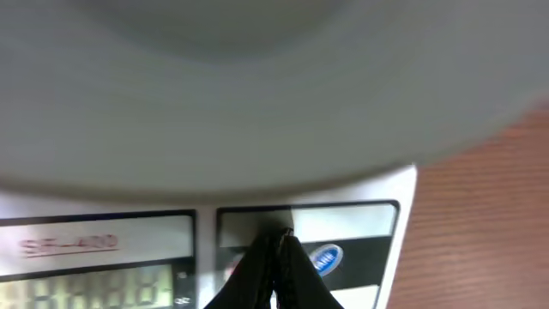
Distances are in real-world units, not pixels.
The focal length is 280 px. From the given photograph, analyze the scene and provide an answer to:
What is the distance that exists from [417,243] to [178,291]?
4.44 inches

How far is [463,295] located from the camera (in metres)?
0.15

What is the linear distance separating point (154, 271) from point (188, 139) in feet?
0.15

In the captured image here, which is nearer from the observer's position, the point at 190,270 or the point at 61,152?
the point at 61,152

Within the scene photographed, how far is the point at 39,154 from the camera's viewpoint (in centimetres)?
6.7

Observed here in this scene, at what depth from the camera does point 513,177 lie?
0.15 meters

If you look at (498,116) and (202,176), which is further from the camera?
(498,116)

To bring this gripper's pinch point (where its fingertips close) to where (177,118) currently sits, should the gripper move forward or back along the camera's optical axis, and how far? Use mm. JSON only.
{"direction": "back", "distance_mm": 21}

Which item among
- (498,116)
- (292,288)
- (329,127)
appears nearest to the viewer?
(292,288)

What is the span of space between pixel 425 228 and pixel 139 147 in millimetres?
133

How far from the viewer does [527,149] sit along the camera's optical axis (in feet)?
0.48

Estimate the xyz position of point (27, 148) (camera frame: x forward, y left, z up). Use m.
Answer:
(0.066, 0.060, 0.002)

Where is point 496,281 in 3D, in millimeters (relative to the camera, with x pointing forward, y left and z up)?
(159, -127, -73)

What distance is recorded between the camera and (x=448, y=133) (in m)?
0.13

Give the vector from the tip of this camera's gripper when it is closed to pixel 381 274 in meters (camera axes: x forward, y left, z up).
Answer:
(0.017, -0.043, -0.015)

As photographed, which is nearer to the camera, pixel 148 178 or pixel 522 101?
pixel 148 178

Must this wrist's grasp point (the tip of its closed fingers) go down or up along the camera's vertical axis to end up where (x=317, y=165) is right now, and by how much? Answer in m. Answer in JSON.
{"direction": "up", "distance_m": 0.030}

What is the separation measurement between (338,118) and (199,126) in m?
0.04

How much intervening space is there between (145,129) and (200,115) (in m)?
0.01

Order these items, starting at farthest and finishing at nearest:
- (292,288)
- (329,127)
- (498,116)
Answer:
(498,116) → (329,127) → (292,288)

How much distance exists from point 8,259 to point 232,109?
2.85 inches

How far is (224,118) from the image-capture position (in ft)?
0.26

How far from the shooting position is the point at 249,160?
8.3cm

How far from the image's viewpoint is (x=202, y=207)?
0.08m

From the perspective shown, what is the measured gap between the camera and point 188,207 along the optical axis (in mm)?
83

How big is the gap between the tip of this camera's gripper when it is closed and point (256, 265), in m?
0.02

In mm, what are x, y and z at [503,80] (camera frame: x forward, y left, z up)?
(130, -107, 35)
